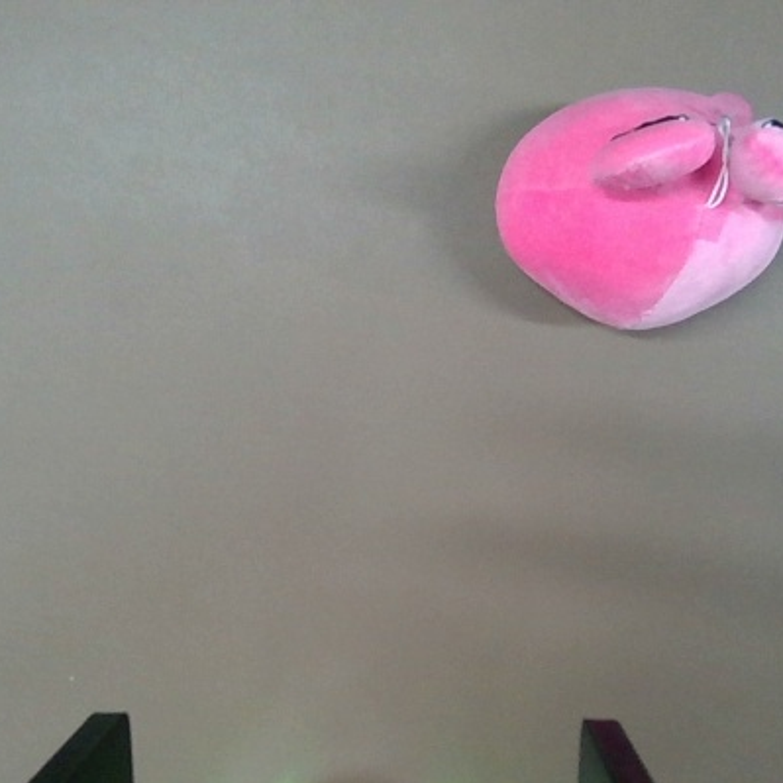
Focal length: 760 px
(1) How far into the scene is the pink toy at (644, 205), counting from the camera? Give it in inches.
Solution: The camera is 16.9 in from the pink toy at (644, 205).
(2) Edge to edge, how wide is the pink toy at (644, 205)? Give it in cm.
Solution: Close to 16.2 cm.
